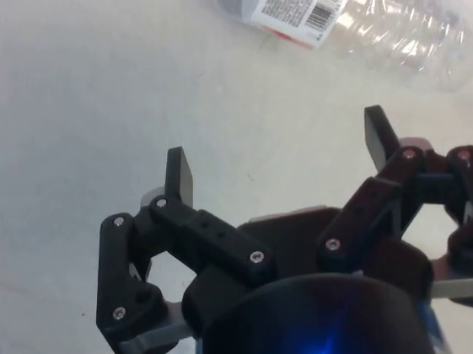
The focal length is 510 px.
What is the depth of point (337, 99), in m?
0.419
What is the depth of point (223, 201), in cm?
49.1
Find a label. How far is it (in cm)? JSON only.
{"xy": [305, 21], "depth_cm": 31.4}
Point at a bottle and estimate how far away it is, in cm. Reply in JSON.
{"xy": [419, 42], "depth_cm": 38.6}
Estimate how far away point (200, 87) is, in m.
0.411
